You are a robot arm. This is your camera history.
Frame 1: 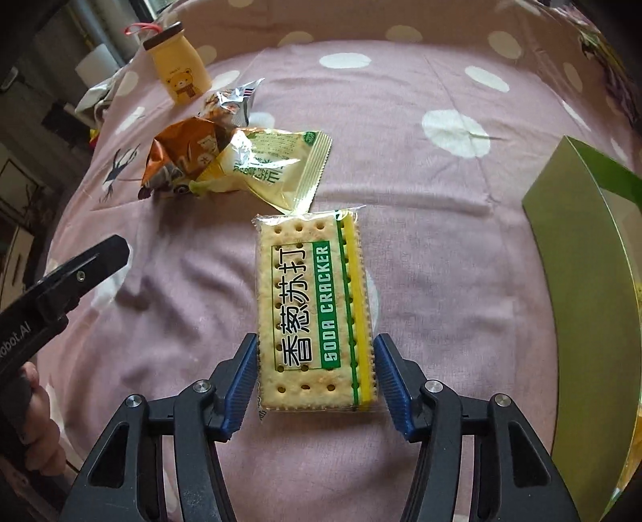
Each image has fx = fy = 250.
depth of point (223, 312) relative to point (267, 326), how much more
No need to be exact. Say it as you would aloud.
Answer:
one inch
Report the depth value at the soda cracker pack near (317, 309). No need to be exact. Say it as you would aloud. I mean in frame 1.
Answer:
four inches
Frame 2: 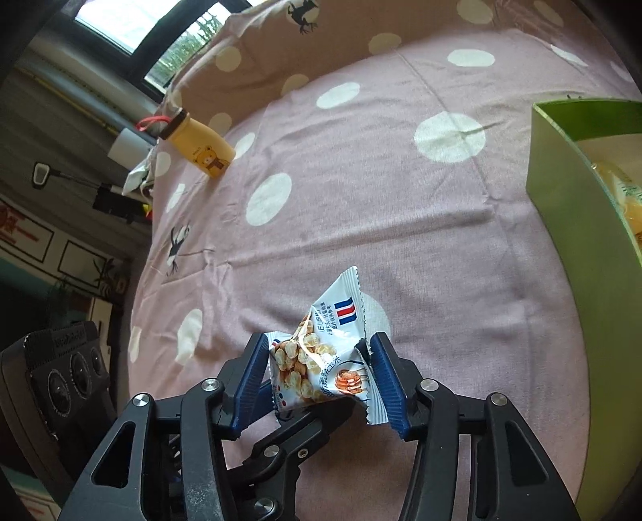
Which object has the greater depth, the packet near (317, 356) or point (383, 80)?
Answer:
point (383, 80)
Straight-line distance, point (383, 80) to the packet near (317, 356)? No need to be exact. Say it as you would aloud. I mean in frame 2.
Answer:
thirteen inches
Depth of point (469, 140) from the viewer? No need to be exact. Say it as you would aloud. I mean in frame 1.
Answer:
six inches
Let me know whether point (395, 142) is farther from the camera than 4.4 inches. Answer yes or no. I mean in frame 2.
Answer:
yes
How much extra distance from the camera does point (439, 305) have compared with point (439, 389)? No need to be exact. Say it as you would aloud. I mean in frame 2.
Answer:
three inches
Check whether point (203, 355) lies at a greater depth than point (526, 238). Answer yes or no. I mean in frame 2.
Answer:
yes
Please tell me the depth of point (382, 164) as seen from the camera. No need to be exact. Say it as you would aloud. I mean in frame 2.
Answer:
eight inches
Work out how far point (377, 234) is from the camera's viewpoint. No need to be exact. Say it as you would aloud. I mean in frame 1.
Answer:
six inches
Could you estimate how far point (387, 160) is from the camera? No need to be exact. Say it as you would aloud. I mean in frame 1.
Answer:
six inches
